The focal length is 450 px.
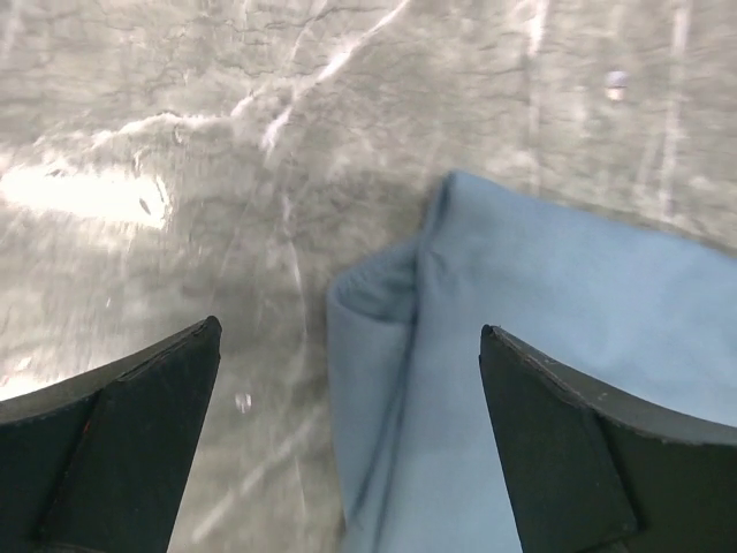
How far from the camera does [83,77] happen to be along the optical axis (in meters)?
0.165

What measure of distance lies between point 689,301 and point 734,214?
0.081 metres

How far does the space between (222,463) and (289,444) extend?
3.1 cm

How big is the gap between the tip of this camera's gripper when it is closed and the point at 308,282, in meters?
0.060

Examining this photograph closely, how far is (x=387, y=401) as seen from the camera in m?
0.216

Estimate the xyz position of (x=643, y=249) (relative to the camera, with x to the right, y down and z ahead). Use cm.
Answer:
(15.5, -1.7, 25.0)

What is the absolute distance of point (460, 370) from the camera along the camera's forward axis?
0.712 ft

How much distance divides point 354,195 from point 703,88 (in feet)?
0.749

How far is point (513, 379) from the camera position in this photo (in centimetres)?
11.6

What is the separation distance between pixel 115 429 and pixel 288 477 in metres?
0.140

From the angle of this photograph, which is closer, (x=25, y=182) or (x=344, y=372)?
(x=25, y=182)

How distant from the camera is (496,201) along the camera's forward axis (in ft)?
0.733

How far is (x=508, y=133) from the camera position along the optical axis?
22.7 centimetres

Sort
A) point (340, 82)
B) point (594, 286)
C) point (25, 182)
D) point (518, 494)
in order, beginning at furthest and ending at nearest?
point (594, 286) > point (340, 82) > point (25, 182) > point (518, 494)

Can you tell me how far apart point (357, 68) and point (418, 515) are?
210 mm

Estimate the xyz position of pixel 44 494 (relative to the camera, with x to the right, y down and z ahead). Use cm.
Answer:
(-5.0, 3.4, 7.0)

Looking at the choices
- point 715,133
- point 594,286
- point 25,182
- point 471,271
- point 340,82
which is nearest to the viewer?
point 25,182

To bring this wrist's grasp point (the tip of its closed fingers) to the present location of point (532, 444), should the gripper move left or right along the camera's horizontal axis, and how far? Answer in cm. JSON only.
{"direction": "right", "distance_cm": 4.4}

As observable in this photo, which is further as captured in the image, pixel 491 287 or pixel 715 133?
pixel 715 133

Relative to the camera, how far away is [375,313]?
0.708 feet

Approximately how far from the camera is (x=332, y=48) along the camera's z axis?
193 mm

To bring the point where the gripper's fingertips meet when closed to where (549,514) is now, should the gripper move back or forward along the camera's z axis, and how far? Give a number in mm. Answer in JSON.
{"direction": "back", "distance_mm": 57}

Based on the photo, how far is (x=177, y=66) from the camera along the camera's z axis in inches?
6.87

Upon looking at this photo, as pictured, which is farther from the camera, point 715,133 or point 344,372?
point 715,133

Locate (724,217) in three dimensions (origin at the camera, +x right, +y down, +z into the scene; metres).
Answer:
(0.231, -0.040, 0.287)

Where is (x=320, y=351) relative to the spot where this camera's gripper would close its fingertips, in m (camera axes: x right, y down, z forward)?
(-0.015, 0.016, 0.060)

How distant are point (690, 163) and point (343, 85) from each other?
0.220 meters
